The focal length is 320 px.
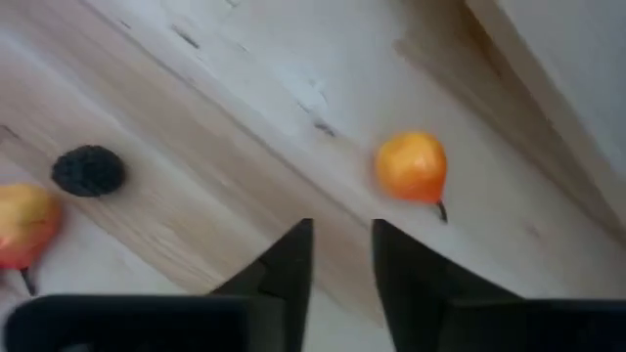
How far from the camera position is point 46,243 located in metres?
0.140

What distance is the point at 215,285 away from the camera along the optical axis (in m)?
0.151

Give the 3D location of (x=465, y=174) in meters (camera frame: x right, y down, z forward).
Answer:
(0.077, -0.001, 0.159)

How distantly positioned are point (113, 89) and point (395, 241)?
0.469 ft

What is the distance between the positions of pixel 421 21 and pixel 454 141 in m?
0.062

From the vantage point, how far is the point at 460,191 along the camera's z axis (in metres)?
0.159

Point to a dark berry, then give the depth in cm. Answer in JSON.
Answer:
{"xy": [88, 168], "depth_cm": 13.0}

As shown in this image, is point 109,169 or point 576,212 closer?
point 109,169

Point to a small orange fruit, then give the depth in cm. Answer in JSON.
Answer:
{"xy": [413, 167], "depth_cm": 13.0}

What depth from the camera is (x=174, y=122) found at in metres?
0.149

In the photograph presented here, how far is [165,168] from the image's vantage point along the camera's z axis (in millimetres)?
149

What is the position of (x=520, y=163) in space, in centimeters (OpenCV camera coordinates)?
(10.6, -0.7, 16.1)

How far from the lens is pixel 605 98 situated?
0.114 metres

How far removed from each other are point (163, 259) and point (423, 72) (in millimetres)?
155

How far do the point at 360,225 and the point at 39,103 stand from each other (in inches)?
6.32

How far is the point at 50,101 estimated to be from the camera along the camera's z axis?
145mm

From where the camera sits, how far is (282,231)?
15.3 cm

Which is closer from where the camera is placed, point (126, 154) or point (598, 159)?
point (598, 159)

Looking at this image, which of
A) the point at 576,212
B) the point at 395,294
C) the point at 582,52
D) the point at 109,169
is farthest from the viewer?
the point at 576,212
